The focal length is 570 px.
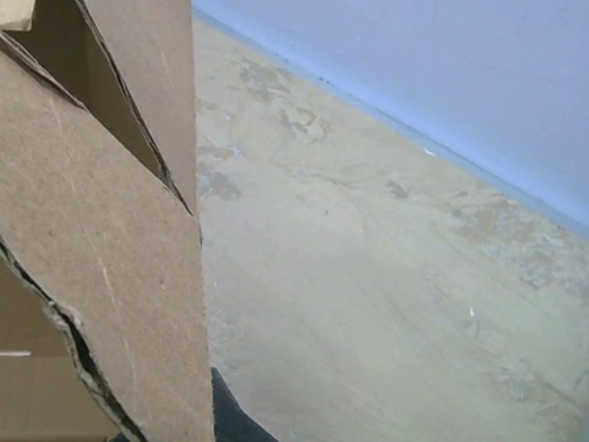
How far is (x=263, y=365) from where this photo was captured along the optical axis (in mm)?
419

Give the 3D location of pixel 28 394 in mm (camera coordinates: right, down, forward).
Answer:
(-186, 121, 369)

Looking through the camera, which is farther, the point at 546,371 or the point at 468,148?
the point at 468,148

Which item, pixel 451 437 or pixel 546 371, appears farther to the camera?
pixel 546 371

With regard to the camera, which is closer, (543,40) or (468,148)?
(543,40)

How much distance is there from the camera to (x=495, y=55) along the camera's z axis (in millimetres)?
559

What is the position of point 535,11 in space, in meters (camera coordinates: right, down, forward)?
(0.197, -0.173, 0.522)

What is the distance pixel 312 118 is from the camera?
60.9 centimetres

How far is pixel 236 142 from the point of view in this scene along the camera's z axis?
1.861ft

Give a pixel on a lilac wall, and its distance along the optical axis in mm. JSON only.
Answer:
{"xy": [475, 45], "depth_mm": 565}

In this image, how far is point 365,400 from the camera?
415mm

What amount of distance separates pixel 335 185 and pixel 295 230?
0.069m

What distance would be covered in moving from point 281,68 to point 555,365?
1.324 feet

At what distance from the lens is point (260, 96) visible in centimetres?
62.0

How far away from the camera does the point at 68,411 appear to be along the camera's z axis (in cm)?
36.7

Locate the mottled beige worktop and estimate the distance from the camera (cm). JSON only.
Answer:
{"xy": [370, 280], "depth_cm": 48.6}

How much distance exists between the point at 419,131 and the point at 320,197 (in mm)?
150

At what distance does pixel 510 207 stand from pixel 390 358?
21.3cm

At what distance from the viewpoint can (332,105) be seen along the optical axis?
62.8cm
